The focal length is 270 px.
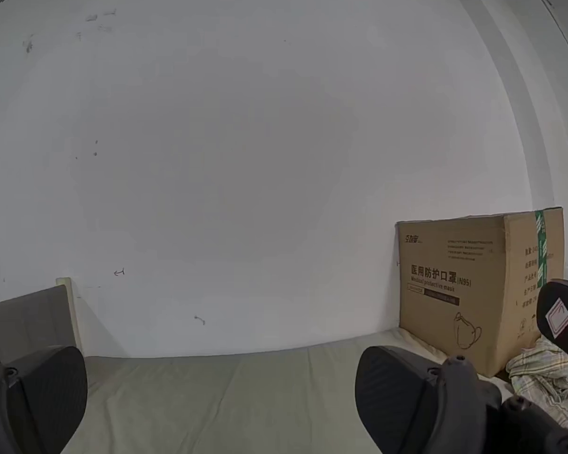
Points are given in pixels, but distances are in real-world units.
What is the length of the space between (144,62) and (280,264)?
3.751 ft

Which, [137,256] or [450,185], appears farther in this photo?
[450,185]

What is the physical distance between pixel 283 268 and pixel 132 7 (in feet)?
5.297

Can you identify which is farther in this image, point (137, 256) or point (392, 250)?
point (392, 250)

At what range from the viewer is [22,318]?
21.43 inches

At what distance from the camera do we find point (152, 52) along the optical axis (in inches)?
39.86

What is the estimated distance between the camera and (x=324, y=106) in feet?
3.824

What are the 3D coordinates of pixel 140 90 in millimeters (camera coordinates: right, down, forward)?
(-624, -644, 1001)

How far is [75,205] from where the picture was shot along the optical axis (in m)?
0.927

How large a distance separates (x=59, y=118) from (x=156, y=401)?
52.28 inches

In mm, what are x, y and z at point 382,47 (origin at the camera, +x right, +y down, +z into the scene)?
(600, -971, 1239)

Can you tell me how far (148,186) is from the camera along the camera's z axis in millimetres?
1002

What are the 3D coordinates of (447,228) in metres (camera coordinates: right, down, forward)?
(0.608, 0.005, 0.894)

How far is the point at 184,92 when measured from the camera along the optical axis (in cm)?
104.2

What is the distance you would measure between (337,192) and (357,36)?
904mm

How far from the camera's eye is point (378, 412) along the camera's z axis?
0.076 metres

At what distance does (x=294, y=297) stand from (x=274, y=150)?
0.624 metres

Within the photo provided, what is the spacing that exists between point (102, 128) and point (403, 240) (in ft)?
4.818

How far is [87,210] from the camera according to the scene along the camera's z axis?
93.9 cm

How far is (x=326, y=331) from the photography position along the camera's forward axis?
1.137 metres
